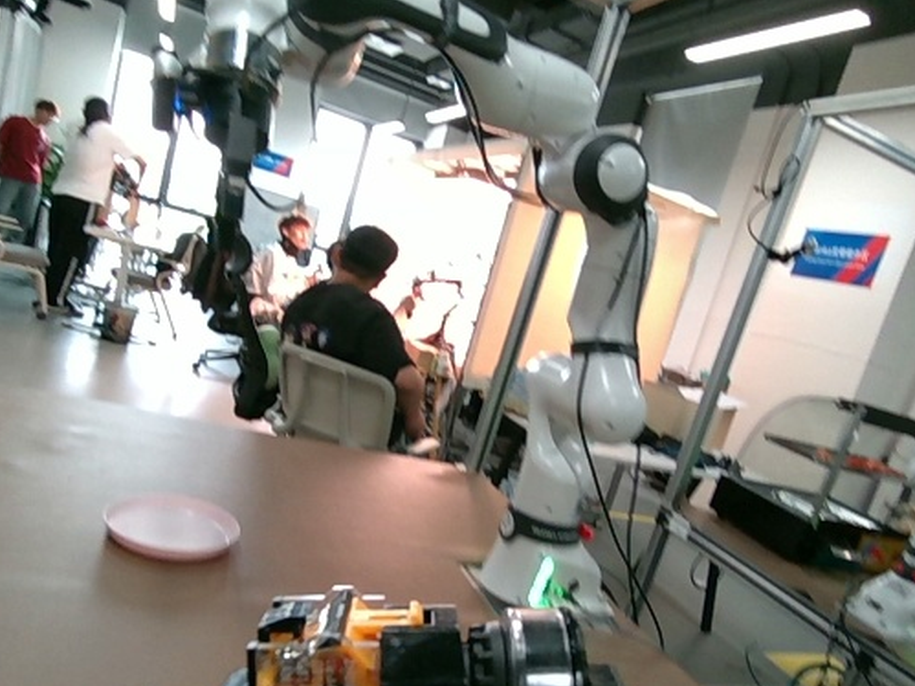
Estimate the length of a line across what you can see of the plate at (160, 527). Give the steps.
True span ≈ 18.7 cm
Edges: (107, 528), (239, 528)
Span in the image = 239 − 107 = 132 px
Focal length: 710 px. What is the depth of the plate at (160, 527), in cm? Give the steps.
Distance from the camera = focal length × true span / span in the image = 710 × 18.7 / 132 = 100.6 cm
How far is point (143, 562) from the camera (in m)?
0.934
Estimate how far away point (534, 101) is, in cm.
89.7
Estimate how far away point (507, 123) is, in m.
0.913
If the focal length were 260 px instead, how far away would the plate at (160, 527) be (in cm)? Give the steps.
Distance from the camera = focal length × true span / span in the image = 260 × 18.7 / 132 = 36.8 cm
